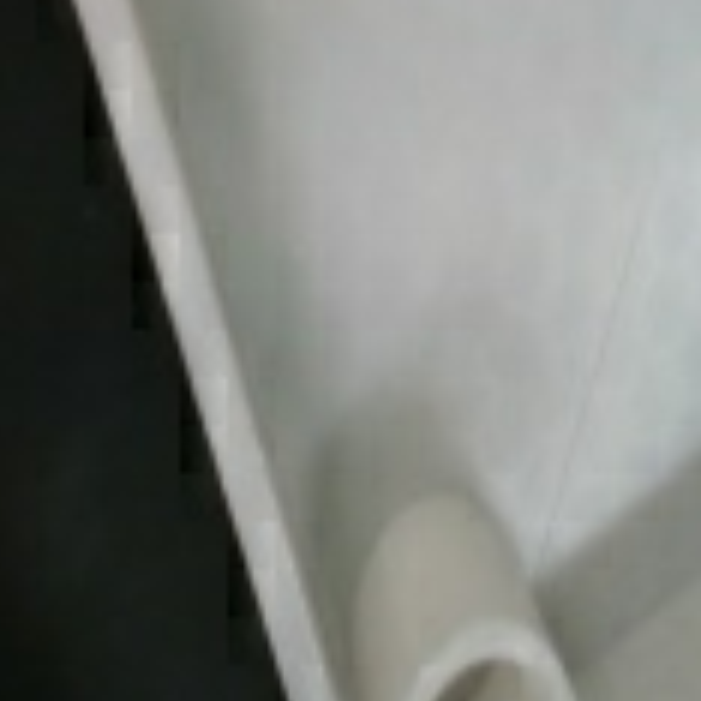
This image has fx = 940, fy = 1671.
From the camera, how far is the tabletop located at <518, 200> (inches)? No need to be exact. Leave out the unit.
7
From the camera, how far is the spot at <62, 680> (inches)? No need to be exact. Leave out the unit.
7
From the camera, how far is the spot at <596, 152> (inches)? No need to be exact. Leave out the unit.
7
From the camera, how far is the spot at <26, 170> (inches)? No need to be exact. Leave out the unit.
6
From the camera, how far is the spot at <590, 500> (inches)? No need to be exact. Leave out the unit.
7
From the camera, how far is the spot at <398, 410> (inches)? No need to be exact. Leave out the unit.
7
